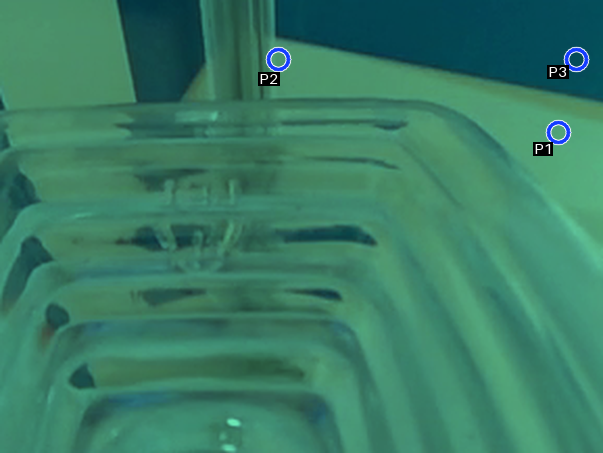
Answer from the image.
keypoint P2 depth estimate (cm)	61.7
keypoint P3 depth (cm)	53.8
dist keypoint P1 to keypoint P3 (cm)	6.2
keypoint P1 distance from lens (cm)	58.4
